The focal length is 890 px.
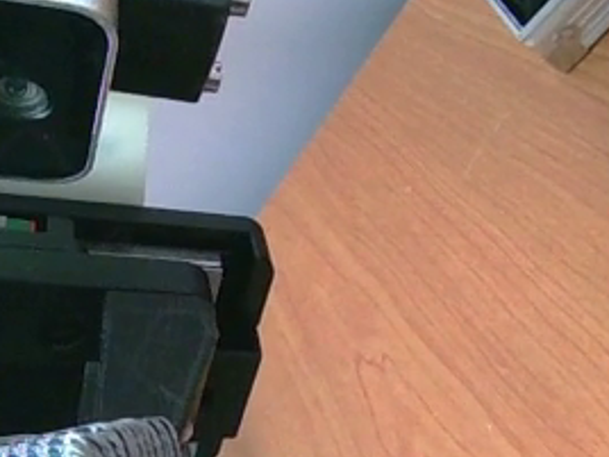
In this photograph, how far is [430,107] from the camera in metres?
0.512

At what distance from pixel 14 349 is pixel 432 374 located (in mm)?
279

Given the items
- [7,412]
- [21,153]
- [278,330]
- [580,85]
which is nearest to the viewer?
[21,153]

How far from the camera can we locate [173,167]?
2.173 feet

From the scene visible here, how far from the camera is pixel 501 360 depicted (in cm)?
37.7

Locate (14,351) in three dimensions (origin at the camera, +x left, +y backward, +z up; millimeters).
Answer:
(51, -155, -22)

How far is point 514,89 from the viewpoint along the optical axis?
1.495 feet

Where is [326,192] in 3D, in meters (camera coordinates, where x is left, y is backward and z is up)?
(-0.013, -0.561, 0.022)

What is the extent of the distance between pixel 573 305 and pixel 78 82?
28.1 centimetres

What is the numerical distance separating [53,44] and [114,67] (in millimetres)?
17

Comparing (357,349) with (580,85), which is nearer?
(580,85)

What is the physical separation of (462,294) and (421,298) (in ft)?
0.089

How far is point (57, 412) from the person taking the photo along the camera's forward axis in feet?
0.551

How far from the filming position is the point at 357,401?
0.440 m

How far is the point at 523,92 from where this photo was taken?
45.0 cm

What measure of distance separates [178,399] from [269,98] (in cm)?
53.2

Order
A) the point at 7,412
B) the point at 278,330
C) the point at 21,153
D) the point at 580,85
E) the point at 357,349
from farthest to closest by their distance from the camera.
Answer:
1. the point at 278,330
2. the point at 357,349
3. the point at 580,85
4. the point at 7,412
5. the point at 21,153

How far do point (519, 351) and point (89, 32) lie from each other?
29.5 centimetres

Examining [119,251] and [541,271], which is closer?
[119,251]

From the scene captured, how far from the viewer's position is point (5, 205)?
0.163 meters

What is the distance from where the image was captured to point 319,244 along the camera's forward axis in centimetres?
54.1

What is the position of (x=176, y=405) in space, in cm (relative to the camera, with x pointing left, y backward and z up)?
(2.1, -14.2, -2.9)

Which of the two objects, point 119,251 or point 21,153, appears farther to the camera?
point 119,251
